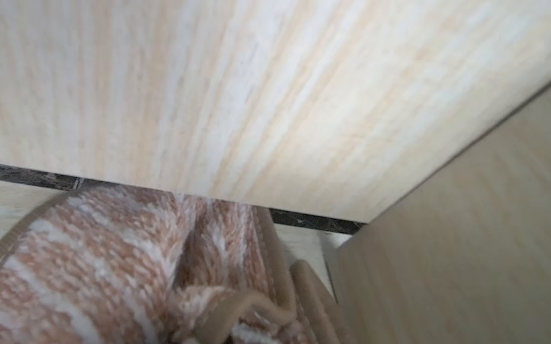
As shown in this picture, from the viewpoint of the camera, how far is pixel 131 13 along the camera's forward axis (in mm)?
56

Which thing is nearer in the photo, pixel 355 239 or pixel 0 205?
pixel 0 205

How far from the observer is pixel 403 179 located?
111 millimetres

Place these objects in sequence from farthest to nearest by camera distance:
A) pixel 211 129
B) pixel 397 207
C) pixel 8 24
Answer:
pixel 397 207 > pixel 211 129 > pixel 8 24

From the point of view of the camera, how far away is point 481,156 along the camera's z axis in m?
0.10

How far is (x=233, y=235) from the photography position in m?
0.10

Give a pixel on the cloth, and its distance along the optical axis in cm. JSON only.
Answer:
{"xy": [63, 309], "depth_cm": 7.1}

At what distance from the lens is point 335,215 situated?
0.404 ft

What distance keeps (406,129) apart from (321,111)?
25mm

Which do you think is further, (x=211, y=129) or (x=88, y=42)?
(x=211, y=129)

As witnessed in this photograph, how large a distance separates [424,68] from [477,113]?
2.3 centimetres

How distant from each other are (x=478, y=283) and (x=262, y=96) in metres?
0.07

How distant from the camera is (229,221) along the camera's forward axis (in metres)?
0.11

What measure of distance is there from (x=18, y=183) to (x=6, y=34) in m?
0.07

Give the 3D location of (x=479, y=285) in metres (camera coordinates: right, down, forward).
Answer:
(0.050, 0.027, 0.095)

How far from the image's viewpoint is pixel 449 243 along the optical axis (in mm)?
103

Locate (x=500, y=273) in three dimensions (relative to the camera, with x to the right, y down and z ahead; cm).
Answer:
(5.3, 2.3, 9.1)

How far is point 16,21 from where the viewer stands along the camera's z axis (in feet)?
0.17
